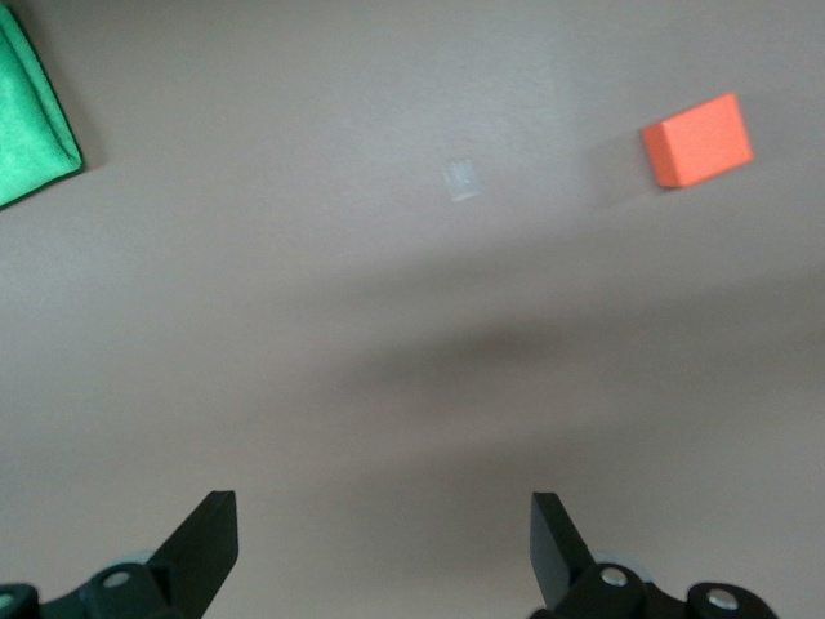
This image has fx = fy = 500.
(1) teleop check: sideways distance from claw to the orange cube, in mm?
Solution: right by 206
(2) Going 400 millimeters along the direction the fingers point: short of the orange cube still? Return a boolean.
Solution: False
